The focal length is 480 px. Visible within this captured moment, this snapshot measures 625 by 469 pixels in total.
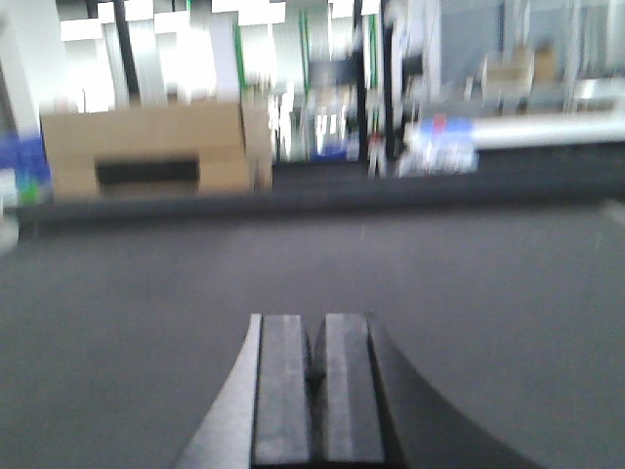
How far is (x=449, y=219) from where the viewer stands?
1017 mm

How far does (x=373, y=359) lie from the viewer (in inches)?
3.78

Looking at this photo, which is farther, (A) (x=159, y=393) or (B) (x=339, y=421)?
(A) (x=159, y=393)

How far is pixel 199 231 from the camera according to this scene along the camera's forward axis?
1093 millimetres

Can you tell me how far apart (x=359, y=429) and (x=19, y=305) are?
2.786ft

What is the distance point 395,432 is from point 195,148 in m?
1.125

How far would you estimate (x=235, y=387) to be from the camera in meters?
0.089

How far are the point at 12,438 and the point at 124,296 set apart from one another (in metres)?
0.317

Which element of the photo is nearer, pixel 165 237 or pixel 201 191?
pixel 165 237

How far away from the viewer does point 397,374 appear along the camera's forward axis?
0.298ft

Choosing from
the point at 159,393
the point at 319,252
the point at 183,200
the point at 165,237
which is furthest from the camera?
the point at 183,200

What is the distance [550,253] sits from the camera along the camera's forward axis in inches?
31.05

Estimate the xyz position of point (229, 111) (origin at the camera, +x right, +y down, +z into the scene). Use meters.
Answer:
(-0.191, -0.248, 1.119)

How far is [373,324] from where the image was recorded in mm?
109

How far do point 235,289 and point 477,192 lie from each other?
620 millimetres

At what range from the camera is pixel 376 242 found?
921 mm

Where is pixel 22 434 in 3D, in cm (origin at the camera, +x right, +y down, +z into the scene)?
(-28.7, 21.4, 48.1)

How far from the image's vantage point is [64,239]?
1115 millimetres

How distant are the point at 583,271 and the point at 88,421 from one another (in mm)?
676

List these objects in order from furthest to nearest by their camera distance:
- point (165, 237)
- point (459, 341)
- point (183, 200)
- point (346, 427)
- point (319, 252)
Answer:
point (183, 200), point (165, 237), point (319, 252), point (459, 341), point (346, 427)

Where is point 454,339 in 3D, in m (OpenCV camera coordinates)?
(0.169, 0.144, 0.578)

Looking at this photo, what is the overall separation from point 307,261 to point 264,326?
756 mm
